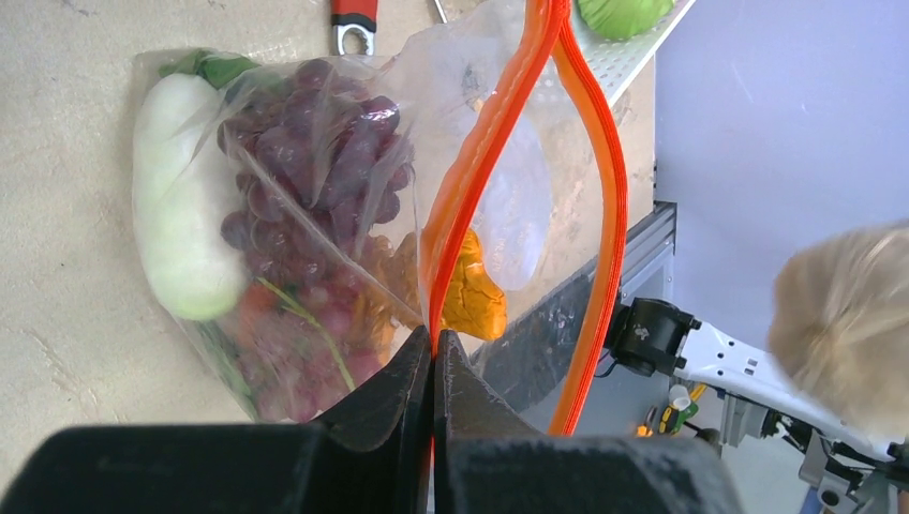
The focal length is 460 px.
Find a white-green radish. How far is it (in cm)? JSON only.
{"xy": [184, 192], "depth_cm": 23.0}
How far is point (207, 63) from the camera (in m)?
0.255
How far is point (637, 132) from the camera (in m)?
0.661
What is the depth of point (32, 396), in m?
0.254
